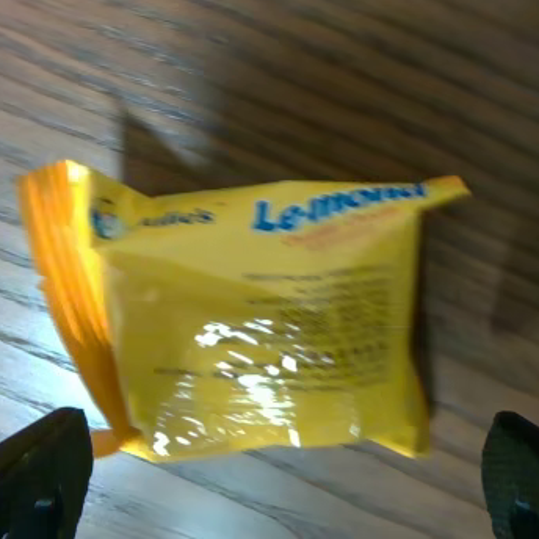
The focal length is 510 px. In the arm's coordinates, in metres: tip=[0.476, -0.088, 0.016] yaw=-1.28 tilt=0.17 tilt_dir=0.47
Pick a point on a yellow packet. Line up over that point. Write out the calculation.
Yellow packet: pixel (232, 293)
Where the gripper would land: (277, 435)
Gap right in the picture ~ -0.008 m
Gap up in the picture ~ 0.028 m
Picture right, in the arm's axes = (cos(yaw), sin(yaw)) = (cos(-1.28), sin(-1.28)) = (0.287, -0.958)
Picture up, in the arm's axes = (-sin(yaw), cos(yaw)) = (0.958, 0.287)
Move = gap right * picture right + gap up * picture up = -0.008 * (0.287, -0.958) + 0.028 * (0.958, 0.287) = (0.025, 0.016) m
Target = tip + move = (0.476, -0.088) + (0.025, 0.016) = (0.501, -0.072) m
Distance to move = sqrt(0.025**2 + 0.016**2) = 0.030 m
Lined up to begin with (within 0.02 m)? 0.030 >= 0.02, so no
